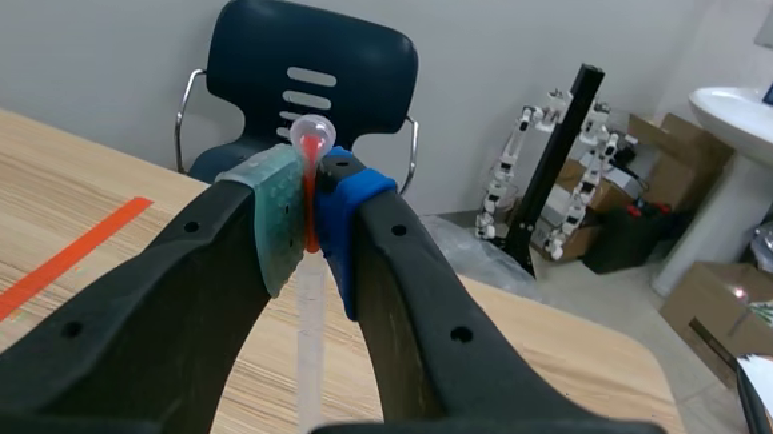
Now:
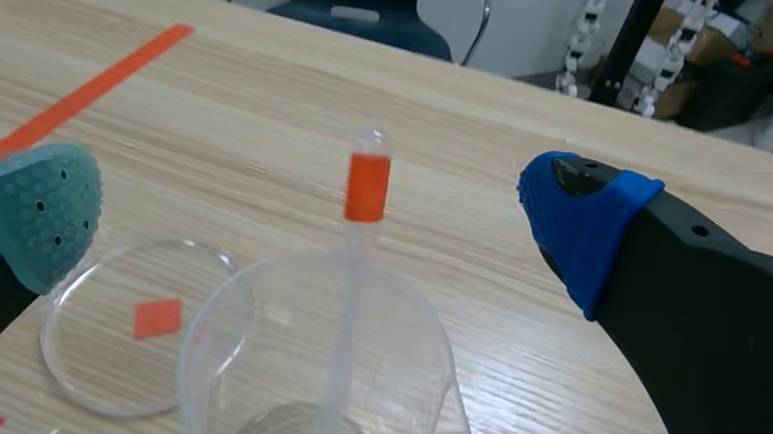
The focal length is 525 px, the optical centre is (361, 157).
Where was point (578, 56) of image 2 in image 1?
[496, 199]
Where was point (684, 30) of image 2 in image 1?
[584, 182]
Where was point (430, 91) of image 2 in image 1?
hidden
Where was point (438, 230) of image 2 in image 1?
[349, 409]
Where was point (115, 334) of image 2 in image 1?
out of view
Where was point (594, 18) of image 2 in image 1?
[509, 167]
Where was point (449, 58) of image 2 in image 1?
hidden
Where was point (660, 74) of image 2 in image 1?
[566, 219]
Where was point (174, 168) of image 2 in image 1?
hidden
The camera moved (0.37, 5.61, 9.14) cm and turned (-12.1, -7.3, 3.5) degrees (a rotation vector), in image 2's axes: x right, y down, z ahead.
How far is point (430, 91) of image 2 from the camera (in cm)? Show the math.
Match in image 1: hidden, so can't triangulate
Estimated depth ≈ 43.8 cm
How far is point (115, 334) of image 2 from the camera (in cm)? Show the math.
Match in image 1: out of view, so can't triangulate
Estimated depth ≈ 23.8 cm
